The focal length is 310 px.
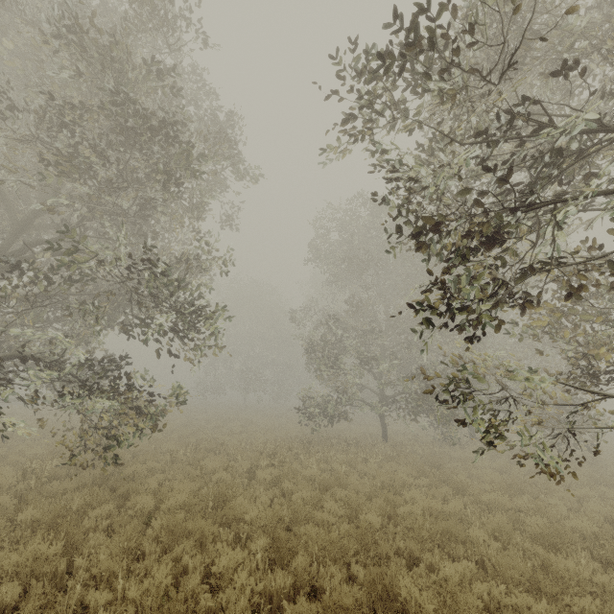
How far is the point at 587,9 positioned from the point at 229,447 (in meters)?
16.8

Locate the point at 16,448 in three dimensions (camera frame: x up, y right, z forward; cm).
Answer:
(-510, -1046, 1107)

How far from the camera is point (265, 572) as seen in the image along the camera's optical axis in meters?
5.18

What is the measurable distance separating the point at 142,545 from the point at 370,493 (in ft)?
19.7

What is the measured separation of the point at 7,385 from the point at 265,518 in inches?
255

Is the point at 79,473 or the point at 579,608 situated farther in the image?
the point at 79,473

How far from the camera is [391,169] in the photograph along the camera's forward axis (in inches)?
131

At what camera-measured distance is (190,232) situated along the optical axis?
9781 mm

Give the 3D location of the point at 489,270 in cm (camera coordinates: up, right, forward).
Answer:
(45, 220, 370)

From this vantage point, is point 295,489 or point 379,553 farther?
point 295,489

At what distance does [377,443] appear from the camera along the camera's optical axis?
626 inches

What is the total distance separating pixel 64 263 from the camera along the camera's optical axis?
5.57 metres

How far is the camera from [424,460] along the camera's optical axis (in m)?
13.8

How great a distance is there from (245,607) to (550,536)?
6.32m

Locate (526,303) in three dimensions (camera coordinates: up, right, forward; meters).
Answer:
(0.04, 2.49, 3.48)

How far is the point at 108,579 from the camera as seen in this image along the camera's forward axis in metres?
4.91

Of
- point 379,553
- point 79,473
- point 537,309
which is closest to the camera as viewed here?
point 537,309

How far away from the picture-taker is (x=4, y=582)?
4.23 metres

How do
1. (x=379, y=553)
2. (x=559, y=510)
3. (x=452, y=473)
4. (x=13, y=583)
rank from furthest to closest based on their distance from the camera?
(x=452, y=473)
(x=559, y=510)
(x=379, y=553)
(x=13, y=583)

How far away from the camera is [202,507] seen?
734cm

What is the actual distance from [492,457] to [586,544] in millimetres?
9816

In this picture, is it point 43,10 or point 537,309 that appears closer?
point 537,309

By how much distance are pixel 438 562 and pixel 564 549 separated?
3.06 metres
